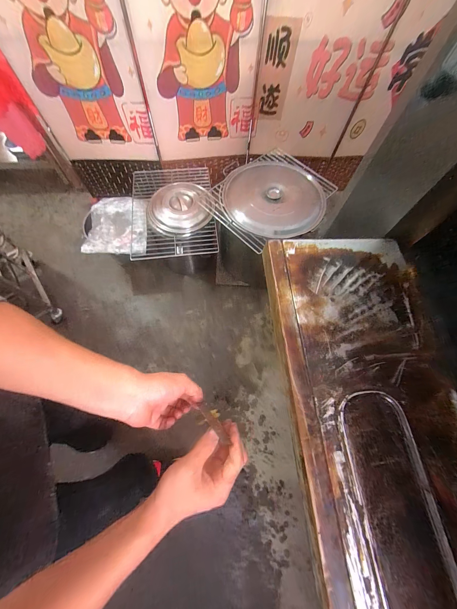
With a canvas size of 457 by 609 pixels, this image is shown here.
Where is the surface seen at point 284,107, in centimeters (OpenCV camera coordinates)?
(27.9, -98.9, 116.3)

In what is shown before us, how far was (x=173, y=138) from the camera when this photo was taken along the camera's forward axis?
4.229ft

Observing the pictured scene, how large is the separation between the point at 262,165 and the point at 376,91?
2.041 ft

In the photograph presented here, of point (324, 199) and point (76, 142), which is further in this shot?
point (76, 142)

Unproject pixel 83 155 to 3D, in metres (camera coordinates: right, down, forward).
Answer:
(-0.829, -0.853, 1.327)

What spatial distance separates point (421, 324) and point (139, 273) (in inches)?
56.07

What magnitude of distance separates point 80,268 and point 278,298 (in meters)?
1.578

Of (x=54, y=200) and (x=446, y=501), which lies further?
(x=54, y=200)

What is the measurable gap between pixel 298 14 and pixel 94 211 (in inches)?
48.50

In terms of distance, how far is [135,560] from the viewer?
0.922ft

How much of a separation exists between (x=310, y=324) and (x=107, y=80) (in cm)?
136.9

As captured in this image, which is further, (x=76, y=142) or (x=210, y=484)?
(x=76, y=142)

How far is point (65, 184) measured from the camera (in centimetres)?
175.4

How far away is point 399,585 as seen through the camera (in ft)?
0.922

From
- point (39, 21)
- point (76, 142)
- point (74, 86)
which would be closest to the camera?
point (39, 21)

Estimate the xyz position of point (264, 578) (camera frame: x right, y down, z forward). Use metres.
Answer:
(0.143, 1.106, 0.937)

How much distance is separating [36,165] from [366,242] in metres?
2.204

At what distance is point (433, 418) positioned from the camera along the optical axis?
1.174ft

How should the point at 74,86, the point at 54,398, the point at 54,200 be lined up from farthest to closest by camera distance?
the point at 54,200, the point at 74,86, the point at 54,398

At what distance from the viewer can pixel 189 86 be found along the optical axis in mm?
1056

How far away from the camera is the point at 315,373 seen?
368mm

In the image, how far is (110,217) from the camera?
1.266 meters

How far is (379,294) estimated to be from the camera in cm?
43.5
